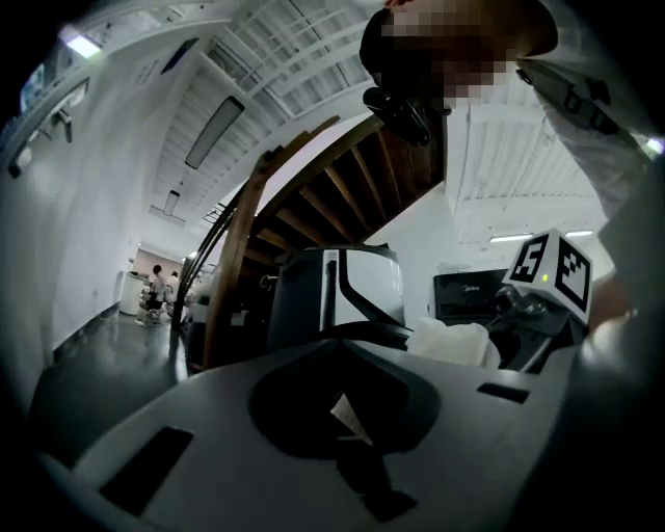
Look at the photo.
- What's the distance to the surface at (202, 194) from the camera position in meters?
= 2.29
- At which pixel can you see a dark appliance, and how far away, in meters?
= (474, 297), 0.34m
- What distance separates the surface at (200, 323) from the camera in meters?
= 1.04
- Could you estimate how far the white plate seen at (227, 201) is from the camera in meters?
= no white plate in view
